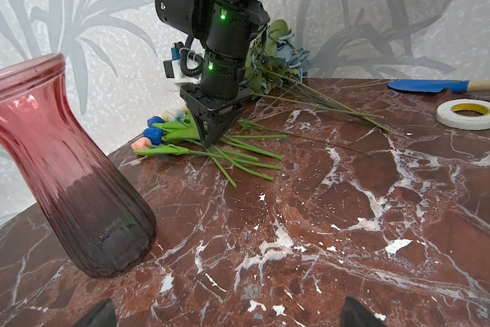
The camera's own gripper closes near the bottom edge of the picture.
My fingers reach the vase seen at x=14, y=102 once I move 15.9 cm to the left, 5.3 cm up and 12.5 cm forward.
